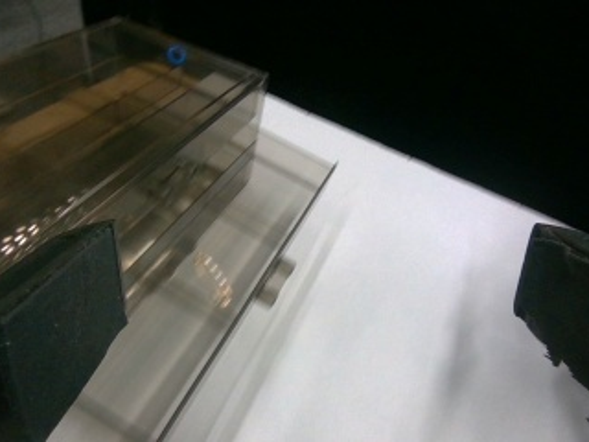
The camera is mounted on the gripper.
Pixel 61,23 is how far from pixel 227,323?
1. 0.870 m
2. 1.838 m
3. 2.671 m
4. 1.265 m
2.
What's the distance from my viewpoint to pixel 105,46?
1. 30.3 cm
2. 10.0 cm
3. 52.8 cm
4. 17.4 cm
1.
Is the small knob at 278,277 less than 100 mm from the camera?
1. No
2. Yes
1.
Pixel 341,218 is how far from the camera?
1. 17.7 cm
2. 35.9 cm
2.
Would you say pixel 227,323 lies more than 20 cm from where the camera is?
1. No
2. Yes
2.
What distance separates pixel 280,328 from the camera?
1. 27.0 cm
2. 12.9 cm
1.
